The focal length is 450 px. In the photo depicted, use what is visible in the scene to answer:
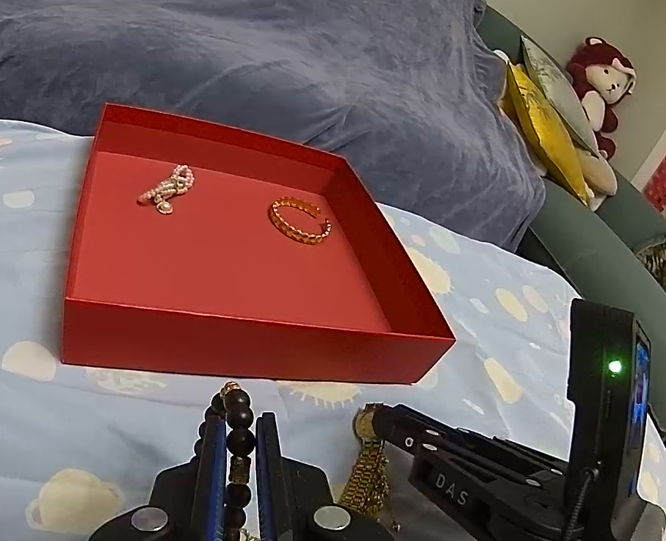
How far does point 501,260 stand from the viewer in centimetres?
61.9

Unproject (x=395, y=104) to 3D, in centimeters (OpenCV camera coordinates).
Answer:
(16.1, -39.8, 104.4)

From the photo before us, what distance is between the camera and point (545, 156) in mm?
1384

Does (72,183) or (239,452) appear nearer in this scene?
(239,452)

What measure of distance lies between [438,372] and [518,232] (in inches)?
41.03

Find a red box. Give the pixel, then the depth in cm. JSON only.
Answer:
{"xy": [243, 349], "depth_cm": 23.5}

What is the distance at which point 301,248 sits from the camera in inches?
15.23

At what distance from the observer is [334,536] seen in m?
0.069

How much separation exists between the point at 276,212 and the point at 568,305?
0.509 metres

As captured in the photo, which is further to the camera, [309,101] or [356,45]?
[356,45]

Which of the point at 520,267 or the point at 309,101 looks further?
the point at 309,101

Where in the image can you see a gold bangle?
(299,221)

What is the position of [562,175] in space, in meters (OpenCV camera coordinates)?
(0.813, -0.344, 1.433)

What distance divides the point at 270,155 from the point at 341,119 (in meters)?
0.541

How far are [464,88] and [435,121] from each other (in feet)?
1.229

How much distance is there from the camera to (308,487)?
0.087 meters

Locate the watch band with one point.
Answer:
[365, 478]

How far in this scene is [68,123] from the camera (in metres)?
0.686

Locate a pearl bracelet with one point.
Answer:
(167, 186)

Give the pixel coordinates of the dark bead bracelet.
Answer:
[234, 448]

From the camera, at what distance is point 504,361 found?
0.421 metres

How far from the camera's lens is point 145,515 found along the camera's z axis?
0.067 m

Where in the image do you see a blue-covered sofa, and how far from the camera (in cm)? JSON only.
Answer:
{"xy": [96, 8], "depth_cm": 73.6}
